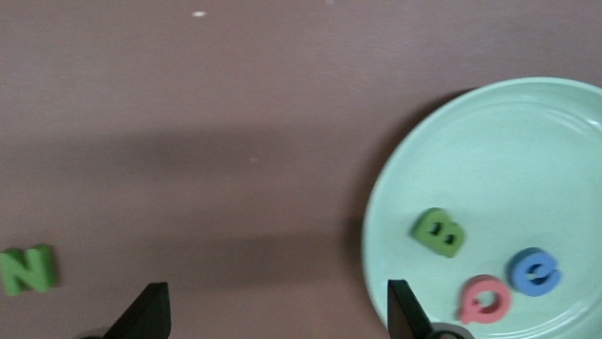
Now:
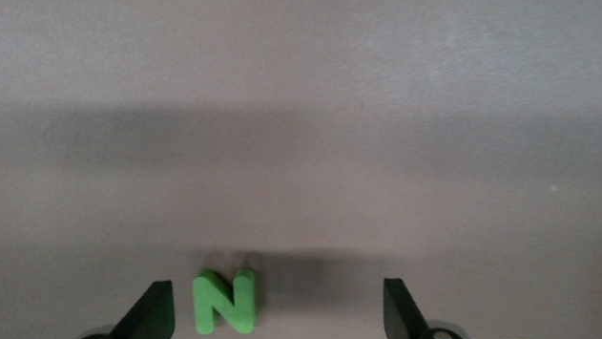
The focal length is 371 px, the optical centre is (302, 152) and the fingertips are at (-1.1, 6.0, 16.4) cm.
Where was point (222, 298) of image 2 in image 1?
[21, 266]
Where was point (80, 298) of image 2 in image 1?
out of view
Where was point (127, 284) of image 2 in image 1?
out of view
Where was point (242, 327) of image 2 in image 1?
[40, 286]
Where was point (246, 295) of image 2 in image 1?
[38, 262]
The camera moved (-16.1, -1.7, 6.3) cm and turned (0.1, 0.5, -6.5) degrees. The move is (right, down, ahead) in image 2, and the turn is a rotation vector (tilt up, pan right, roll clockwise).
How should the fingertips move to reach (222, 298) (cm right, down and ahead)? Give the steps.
Match in image 1: (21, 266)
Lens distortion: small
Without the rotation = (21, 266) rotated by (-0.1, -0.5, 6.5) degrees = (4, 235)
Parallax in x = 4 - 222 = -218 px
Pixels from centre = 4 - 302 = -298 px
Depth = (focal length * move right - pixels from centre * move ahead) / parallax = (371 * (-16.1) - (-298) * 6.3) / (-218) = (-5973.1 - (-1877.4)) / (-218) = -4095.7 / (-218) = 18.8 cm
Right of the camera = (x - centre x) * depth / focal length = (222 - 302) * 18.8 / 371 = -4.1 cm
Down from the camera = (y - centre y) * depth / focal length = (298 - 152) * 18.8 / 371 = 7.4 cm
Offset = (right, down, depth) - fingertips = (-4.1, 7.4, 18.8) - (-1.1, 6.0, 16.4) = (-3.0, 1.4, 2.4) cm
Is that point where the fingertips would close? no
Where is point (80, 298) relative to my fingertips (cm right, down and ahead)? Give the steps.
Match in image 1: out of view, so can't triangulate
Estimated depth ~ 19.4 cm
Right of the camera ~ -11.8 cm
Down from the camera ~ 7.7 cm
Offset = (right, down, depth) - fingertips = (-11.8, 7.7, 19.4) - (-1.1, 6.0, 16.4) = (-10.7, 1.7, 3.0) cm
Is that point where the fingertips would close? no
